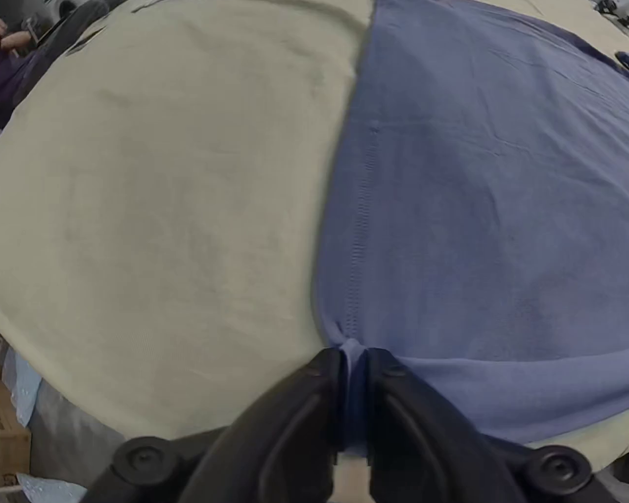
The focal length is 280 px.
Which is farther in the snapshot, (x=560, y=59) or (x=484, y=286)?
(x=560, y=59)

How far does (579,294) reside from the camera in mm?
130

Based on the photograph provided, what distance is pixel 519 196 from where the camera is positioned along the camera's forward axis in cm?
14.6

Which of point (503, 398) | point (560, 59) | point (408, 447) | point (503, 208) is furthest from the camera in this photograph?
point (560, 59)

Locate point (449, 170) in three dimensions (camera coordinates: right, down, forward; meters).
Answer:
(0.083, -0.050, 0.153)

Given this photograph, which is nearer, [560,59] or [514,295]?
[514,295]

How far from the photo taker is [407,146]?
160mm

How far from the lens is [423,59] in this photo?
0.563 feet

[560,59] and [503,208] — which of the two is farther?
[560,59]

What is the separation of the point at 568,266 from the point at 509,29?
0.869 ft

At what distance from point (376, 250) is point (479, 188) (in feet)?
0.253

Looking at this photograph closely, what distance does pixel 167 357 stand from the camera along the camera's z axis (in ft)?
0.448

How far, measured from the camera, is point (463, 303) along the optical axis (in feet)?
0.458

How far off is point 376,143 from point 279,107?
0.216 ft

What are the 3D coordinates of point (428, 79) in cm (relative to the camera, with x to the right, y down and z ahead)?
(8.0, -12.8, 16.6)

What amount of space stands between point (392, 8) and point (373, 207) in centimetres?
22.6

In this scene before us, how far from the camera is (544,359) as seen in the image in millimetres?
125

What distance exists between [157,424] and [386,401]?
13.7cm

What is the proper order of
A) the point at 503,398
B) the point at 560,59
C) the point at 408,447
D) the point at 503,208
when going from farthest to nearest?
the point at 560,59
the point at 503,208
the point at 503,398
the point at 408,447

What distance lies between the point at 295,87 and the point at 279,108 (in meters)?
0.021

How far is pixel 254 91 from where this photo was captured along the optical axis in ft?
0.519

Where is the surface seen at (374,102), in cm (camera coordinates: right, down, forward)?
(3.9, -10.3, 16.9)

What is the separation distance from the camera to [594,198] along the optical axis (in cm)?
13.9
